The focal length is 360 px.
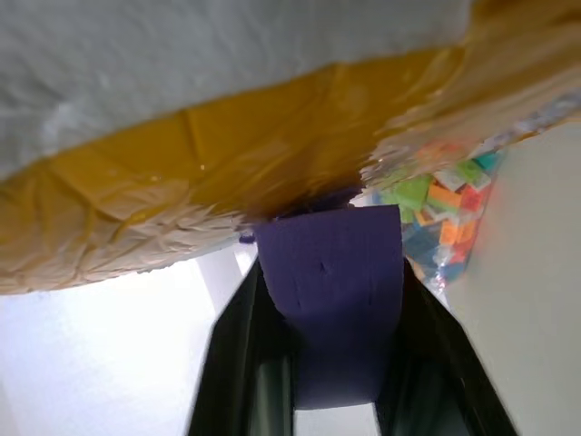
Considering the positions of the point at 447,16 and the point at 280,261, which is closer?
the point at 447,16

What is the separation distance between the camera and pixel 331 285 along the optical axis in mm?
63

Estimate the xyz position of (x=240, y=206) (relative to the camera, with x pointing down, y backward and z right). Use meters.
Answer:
(-0.002, -0.067, -0.009)

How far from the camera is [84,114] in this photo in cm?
4.3

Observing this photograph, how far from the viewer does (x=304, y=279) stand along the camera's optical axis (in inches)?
2.50

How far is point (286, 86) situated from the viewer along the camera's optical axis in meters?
0.045

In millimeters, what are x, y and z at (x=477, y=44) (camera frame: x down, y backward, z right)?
(-23, -47, 25)

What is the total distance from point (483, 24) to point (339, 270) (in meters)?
0.041

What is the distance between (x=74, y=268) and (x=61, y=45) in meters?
0.062

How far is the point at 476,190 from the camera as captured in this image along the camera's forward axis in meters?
0.352

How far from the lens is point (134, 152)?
0.047 meters

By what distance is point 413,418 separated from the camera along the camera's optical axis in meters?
0.064

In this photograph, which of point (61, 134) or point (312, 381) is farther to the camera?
point (312, 381)

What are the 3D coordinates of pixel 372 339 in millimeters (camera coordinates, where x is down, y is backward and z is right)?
(22, -67, 15)

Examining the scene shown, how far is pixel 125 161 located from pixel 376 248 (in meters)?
0.042

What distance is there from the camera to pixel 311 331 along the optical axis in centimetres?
6.6

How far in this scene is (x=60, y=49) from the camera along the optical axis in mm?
37

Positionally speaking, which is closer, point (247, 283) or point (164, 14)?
point (164, 14)

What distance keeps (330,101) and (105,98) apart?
0.093ft

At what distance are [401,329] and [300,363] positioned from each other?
0.80 inches
